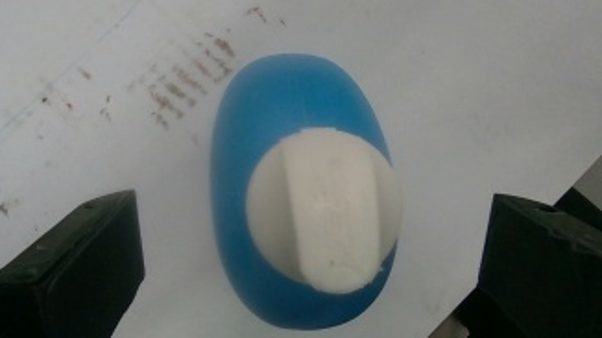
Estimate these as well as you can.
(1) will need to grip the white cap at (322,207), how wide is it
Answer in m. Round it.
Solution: 0.03
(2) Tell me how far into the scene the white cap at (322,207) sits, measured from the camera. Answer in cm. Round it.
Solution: 7
